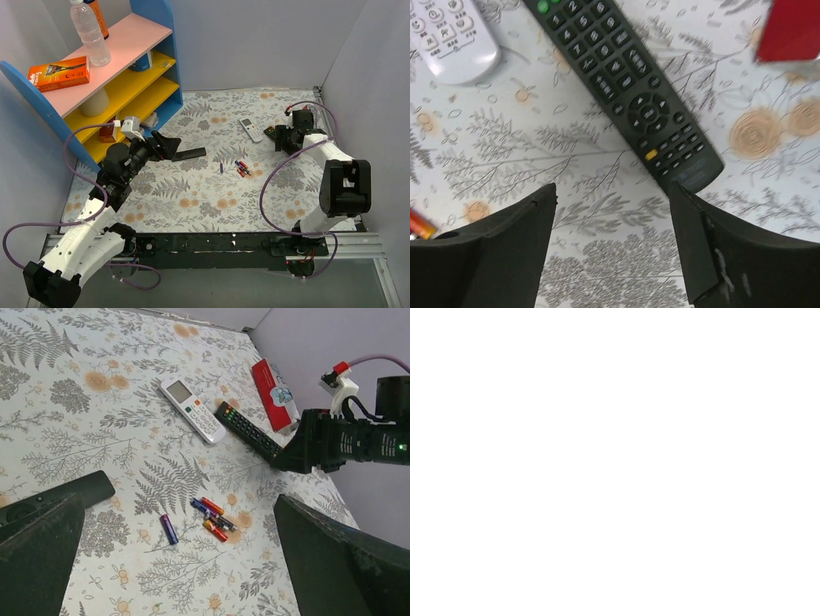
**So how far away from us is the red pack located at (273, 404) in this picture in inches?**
29.7 inches from the camera.

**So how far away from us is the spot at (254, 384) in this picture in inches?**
31.1 inches from the camera.

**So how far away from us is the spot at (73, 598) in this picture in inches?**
13.5 inches from the camera.

